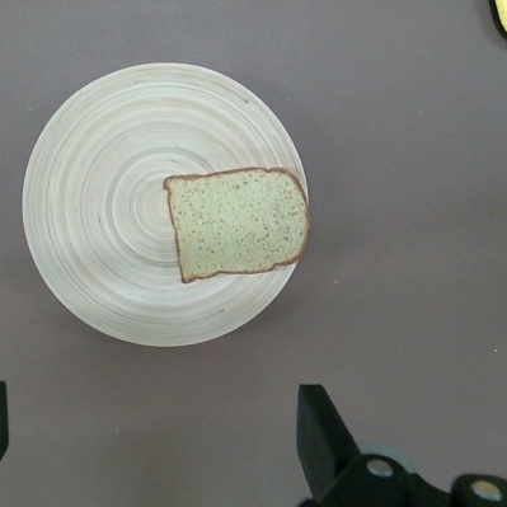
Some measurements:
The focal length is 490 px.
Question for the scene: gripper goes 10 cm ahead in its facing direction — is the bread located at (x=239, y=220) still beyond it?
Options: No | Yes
Yes
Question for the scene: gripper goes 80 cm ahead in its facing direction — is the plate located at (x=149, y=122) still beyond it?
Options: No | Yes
No
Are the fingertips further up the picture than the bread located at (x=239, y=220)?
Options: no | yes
no
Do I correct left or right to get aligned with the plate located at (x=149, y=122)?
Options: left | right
left
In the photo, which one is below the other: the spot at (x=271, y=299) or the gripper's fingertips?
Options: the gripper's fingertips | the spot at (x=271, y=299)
the gripper's fingertips
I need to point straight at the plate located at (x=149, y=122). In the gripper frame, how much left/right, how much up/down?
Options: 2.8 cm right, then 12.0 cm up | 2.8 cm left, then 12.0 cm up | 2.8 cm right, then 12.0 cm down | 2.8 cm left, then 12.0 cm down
2.8 cm left, then 12.0 cm up
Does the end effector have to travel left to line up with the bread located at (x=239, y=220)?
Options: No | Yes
No
